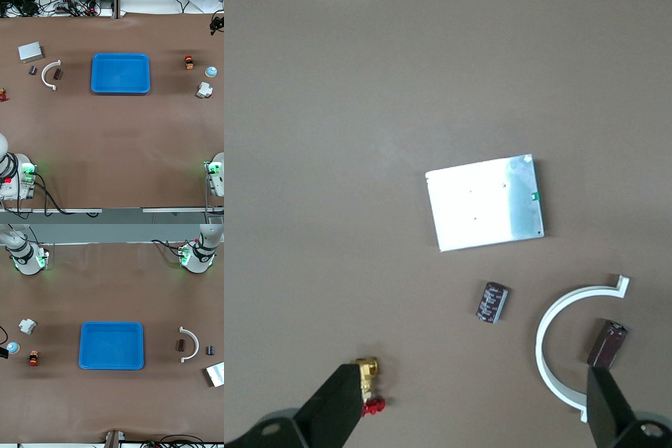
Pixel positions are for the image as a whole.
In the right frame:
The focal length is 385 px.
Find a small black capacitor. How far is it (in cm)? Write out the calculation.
Position in the image: (492, 301)
Opposite edges: (484, 322), (498, 284)
Size in pixels = sqrt((498 - 484)^2 + (322 - 284)^2) = 40 px
Actual size: about 5.2 cm
Depth = focal length * actual size / size in pixels = 385 * 5.2 / 40 = 50.0 cm
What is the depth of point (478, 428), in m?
0.54
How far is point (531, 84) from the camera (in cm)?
47.2
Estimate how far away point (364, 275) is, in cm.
53.3
